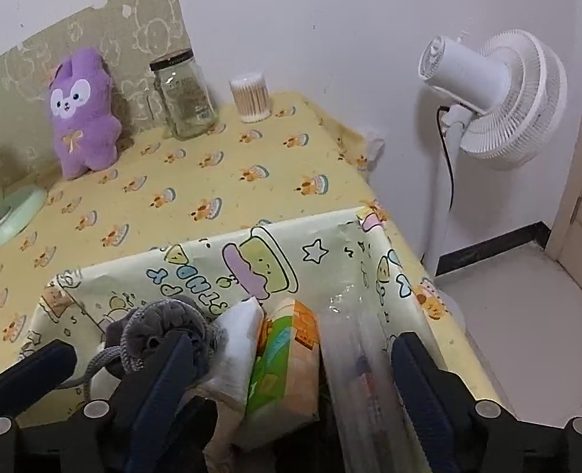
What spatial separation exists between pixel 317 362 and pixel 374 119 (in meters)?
0.66

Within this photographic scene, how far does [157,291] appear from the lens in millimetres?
186

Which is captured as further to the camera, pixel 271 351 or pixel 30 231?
pixel 30 231

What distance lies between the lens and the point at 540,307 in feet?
3.11

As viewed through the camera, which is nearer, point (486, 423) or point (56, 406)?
point (486, 423)

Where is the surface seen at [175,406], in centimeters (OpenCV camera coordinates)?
(-3.3, 4.8, 8.8)

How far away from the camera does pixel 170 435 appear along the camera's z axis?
8.7 centimetres

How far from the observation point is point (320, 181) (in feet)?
1.24

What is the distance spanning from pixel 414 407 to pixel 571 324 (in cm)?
120.2

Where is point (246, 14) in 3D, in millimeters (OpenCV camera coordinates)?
(-79, -397, 543)

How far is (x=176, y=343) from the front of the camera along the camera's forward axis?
0.340 ft

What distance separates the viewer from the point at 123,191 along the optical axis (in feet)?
1.50

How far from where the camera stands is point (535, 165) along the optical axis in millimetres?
896

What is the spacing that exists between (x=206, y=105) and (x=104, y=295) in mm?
423

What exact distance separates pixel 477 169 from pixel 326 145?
64.6 centimetres

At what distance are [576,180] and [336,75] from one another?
86.7 cm

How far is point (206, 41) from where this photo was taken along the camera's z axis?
0.56 meters

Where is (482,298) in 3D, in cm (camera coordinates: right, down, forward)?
(63.0, 20.1, 103.5)

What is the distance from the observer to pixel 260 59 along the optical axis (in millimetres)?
600

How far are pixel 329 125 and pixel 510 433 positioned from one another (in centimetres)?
67.9

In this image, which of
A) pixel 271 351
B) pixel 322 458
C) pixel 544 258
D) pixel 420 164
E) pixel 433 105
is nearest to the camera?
pixel 322 458

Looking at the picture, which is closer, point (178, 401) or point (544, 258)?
point (178, 401)

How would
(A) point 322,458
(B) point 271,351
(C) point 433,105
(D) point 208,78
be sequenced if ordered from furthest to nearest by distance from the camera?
1. (C) point 433,105
2. (D) point 208,78
3. (B) point 271,351
4. (A) point 322,458
